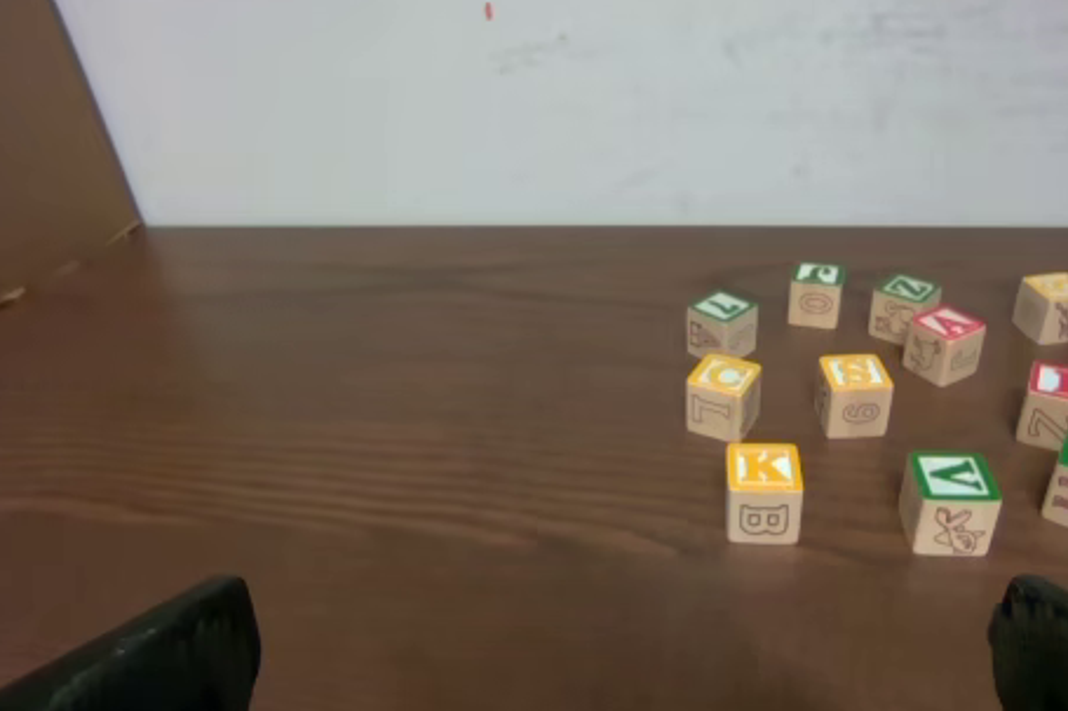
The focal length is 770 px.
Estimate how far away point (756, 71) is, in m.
0.555
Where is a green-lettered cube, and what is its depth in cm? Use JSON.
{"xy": [907, 294], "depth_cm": 43.7}
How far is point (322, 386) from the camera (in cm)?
44.6
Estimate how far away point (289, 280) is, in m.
0.575
